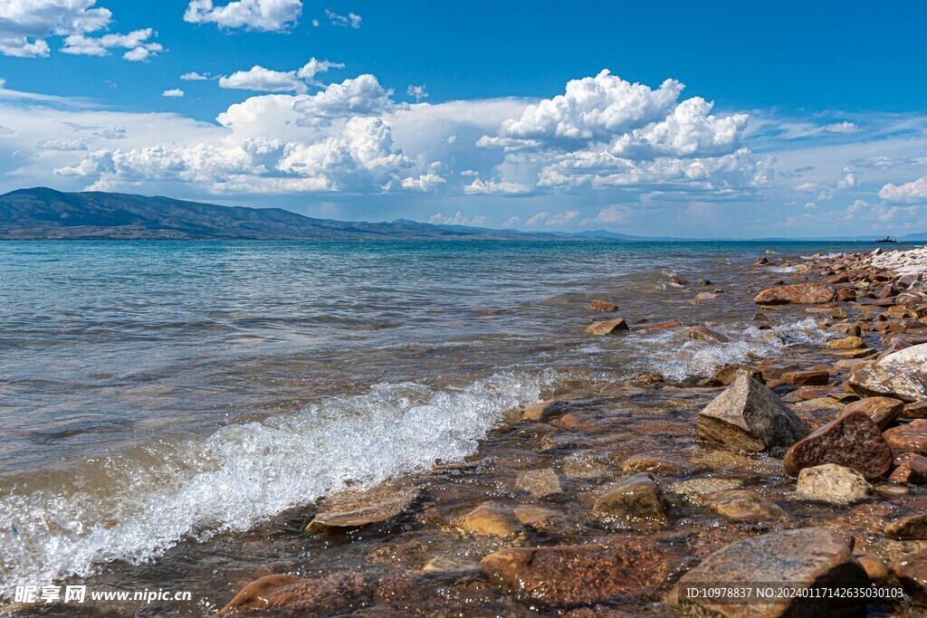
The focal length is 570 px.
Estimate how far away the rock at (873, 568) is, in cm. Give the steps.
Opposite edges: (865, 553), (884, 582)
Actual size ≈ 18.7 cm
Size in pixels = √((884 - 865)² + (582 - 553)²) = 35 px
Depth = focal length × actual size / size in pixels = 570 × 18.7 / 35 = 304.5 cm
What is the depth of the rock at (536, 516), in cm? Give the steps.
Opposite edges: (513, 511), (563, 522)
Actual size ≈ 37.6 cm
Size in pixels = √((563 - 513)² + (522 - 511)²) = 51 px
Depth = focal length × actual size / size in pixels = 570 × 37.6 / 51 = 420.2 cm
